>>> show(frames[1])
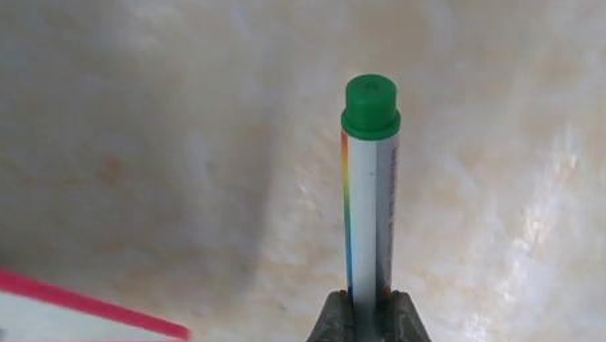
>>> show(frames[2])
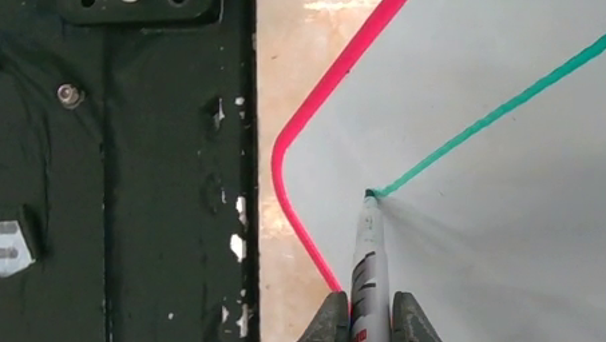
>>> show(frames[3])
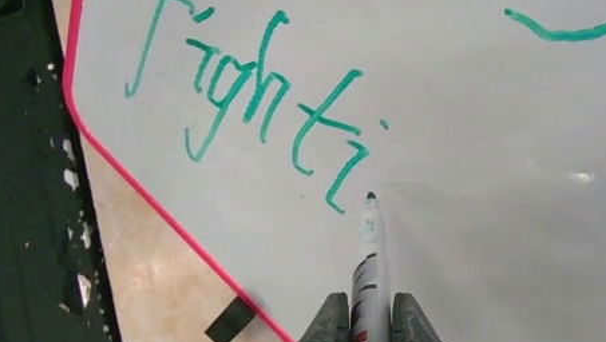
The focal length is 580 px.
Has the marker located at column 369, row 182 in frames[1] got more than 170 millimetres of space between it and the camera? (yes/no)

No

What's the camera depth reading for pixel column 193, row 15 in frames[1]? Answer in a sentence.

The distance from the camera to pixel column 193, row 15 in frames[1] is 297 millimetres.

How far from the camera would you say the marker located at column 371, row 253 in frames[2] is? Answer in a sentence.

The marker located at column 371, row 253 in frames[2] has a depth from the camera of 151 millimetres.

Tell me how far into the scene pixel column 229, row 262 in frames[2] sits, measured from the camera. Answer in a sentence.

Looking through the camera, pixel column 229, row 262 in frames[2] is about 257 millimetres away.

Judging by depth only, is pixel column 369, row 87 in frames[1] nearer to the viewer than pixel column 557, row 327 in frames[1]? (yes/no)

Yes

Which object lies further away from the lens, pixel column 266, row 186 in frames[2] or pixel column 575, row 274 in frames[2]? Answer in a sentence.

Given pixel column 266, row 186 in frames[2] and pixel column 575, row 274 in frames[2], the farther one from the lens is pixel column 266, row 186 in frames[2].

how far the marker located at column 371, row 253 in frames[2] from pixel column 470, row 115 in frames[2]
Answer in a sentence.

Going straight from the marker located at column 371, row 253 in frames[2] to pixel column 470, row 115 in frames[2] covers 45 millimetres.

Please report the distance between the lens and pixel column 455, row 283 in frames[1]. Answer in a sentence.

Pixel column 455, row 283 in frames[1] sits 278 millimetres from the camera.

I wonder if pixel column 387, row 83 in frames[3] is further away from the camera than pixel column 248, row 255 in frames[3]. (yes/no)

No

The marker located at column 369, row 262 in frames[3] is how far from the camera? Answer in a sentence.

Relative to the camera, the marker located at column 369, row 262 in frames[3] sits at a depth of 146 millimetres.

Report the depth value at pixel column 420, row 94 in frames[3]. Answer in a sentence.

The camera sees pixel column 420, row 94 in frames[3] at a depth of 179 millimetres.

